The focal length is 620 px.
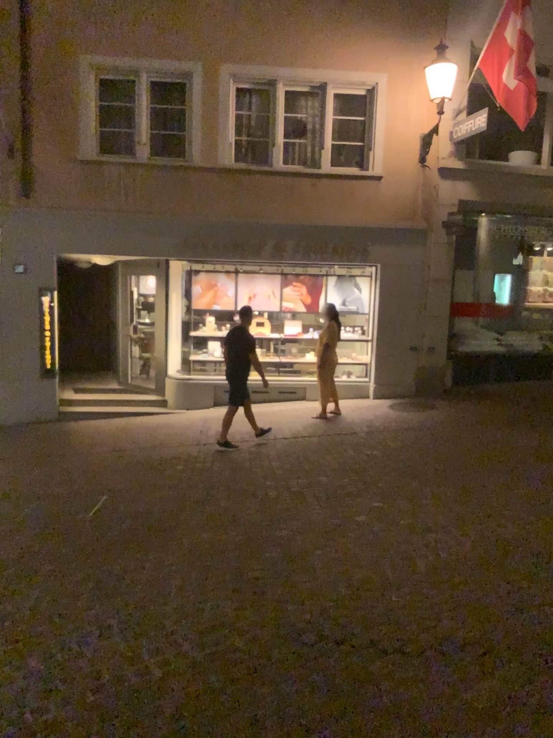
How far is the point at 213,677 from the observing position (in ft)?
9.04

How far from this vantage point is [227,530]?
464 cm

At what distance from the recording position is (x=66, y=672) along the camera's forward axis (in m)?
2.85

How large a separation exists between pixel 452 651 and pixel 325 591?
874 millimetres

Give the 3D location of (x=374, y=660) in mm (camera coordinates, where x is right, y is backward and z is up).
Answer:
(455, -2834, -1374)

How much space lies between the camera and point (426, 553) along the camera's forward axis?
4012 millimetres

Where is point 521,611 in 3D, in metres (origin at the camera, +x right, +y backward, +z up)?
(1.28, -3.22, -1.31)

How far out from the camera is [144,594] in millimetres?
3625

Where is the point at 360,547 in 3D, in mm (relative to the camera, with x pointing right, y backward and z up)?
(573, -4176, -1264)

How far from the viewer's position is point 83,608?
3475 mm

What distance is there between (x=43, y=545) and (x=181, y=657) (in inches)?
79.5

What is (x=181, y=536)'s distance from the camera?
457cm

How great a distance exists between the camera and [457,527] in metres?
4.43

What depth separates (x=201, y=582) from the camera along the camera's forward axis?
3.75m
